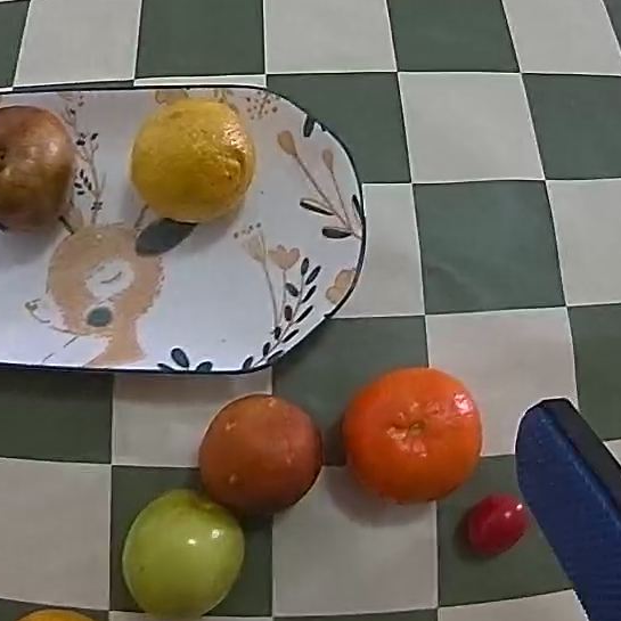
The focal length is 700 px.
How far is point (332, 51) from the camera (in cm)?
42.5
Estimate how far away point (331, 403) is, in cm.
33.9
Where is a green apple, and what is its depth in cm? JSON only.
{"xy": [185, 547], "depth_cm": 27.4}
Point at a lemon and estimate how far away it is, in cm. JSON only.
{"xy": [190, 156], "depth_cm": 32.8}
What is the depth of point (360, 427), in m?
0.296
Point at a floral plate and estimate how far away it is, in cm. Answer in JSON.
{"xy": [115, 289], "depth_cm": 36.3}
